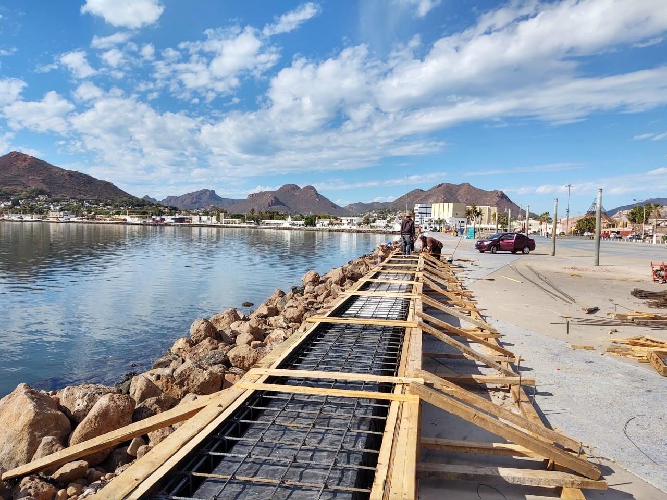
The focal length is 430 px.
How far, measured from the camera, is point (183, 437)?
3539mm

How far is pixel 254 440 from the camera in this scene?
3.71 m

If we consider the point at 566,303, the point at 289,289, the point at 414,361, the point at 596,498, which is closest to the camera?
the point at 596,498

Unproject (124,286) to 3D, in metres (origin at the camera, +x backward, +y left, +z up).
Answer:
(-23.83, 11.60, -2.04)

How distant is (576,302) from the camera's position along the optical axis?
1277 cm

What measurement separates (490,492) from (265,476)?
200 cm

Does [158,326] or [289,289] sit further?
[289,289]

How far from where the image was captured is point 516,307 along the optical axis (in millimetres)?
12023

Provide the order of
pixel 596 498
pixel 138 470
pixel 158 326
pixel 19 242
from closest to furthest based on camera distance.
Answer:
pixel 138 470
pixel 596 498
pixel 158 326
pixel 19 242

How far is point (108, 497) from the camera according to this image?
9.03 feet

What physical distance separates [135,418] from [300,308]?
7640mm

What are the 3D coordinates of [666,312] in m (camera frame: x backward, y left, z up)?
(-11.34, -8.80, -1.66)

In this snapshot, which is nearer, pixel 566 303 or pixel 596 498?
pixel 596 498

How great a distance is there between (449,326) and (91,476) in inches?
229

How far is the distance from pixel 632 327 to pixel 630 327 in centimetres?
6

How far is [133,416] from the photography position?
580 centimetres

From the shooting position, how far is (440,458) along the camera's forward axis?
14.0 ft

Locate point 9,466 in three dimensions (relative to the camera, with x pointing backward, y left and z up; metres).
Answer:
(-4.96, 3.75, -2.50)

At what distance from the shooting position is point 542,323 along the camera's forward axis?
10148 millimetres

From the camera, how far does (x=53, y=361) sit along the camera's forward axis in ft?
37.4

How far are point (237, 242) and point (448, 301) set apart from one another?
2750 inches

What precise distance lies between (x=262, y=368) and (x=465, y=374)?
11.0ft

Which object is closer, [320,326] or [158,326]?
[320,326]
